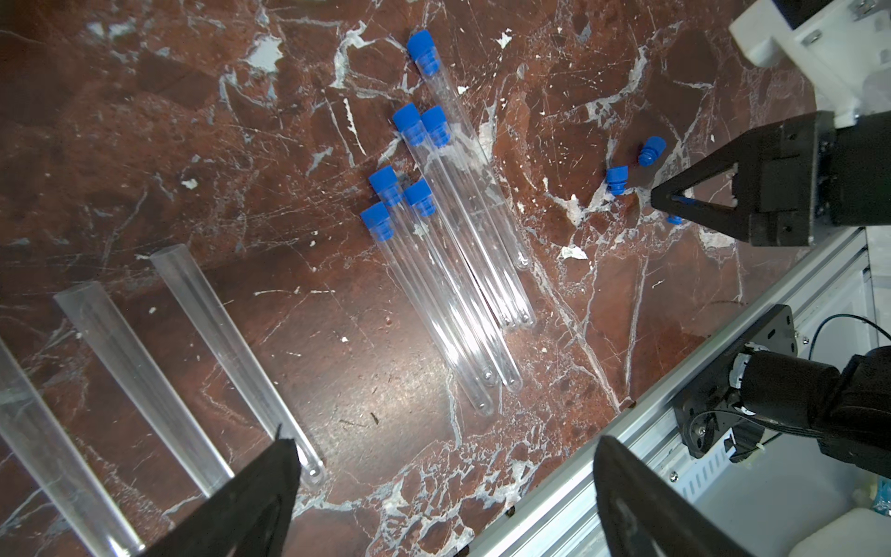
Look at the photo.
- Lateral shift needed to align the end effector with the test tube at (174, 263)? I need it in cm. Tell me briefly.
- 14 cm to the left, approximately.
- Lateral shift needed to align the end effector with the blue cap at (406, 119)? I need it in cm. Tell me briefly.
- 2 cm to the left, approximately.
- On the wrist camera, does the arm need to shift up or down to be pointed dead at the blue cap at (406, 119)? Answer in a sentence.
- That's a move up.
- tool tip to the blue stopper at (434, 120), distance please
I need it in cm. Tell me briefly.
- 17 cm in a straight line.
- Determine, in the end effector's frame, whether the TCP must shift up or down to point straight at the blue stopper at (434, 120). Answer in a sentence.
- Move the gripper up.
